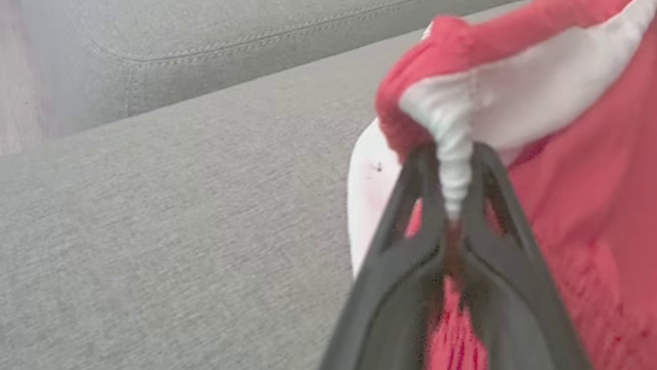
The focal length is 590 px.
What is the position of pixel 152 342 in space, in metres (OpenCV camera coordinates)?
(-0.056, 0.051, 0.215)

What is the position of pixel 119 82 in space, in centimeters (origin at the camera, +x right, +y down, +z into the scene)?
(-16.8, -8.6, 52.0)

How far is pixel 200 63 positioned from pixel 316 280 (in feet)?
1.10

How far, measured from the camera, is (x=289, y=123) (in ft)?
1.05

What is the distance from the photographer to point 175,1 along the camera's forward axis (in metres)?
0.55

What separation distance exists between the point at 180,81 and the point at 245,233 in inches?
11.56

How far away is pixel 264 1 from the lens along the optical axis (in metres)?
0.55

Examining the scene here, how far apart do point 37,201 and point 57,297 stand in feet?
0.24

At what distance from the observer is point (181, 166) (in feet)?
0.99

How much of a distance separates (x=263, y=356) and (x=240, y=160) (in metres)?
0.12

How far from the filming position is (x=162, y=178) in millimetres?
295

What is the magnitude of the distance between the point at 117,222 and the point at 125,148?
0.07 metres

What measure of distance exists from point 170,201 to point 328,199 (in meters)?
0.07

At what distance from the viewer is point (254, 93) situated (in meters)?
0.36

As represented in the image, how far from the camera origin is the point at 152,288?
0.770ft

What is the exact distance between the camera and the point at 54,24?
641 mm

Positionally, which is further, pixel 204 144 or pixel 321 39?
pixel 321 39

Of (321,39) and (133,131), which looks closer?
(133,131)

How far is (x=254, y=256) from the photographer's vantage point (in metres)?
0.24

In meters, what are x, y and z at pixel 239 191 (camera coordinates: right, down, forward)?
(-0.038, 0.002, 0.276)
